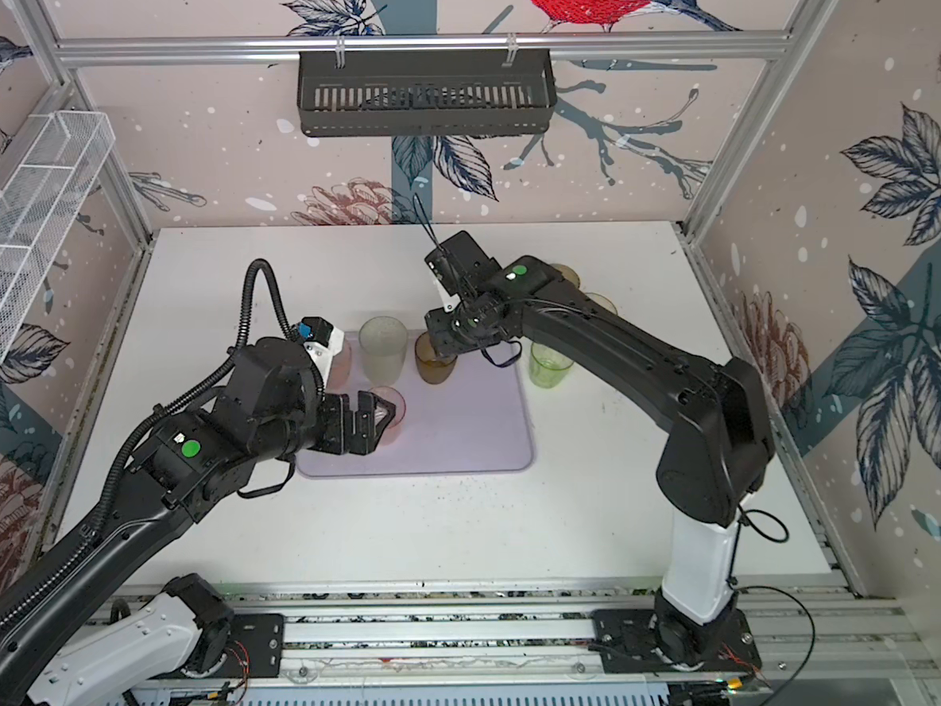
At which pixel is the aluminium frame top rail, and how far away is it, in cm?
(66, 42), 93.7 cm
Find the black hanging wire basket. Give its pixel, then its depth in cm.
(338, 97), 94.7 cm
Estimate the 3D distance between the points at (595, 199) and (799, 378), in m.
0.49
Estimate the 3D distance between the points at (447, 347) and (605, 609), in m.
0.40
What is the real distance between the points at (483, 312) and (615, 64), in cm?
61.4
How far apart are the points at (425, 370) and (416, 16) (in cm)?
58.5
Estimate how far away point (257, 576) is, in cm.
81.0
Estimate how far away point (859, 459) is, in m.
0.83
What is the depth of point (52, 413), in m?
0.96
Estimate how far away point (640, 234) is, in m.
1.23
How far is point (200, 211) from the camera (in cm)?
123.0
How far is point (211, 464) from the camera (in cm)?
48.5
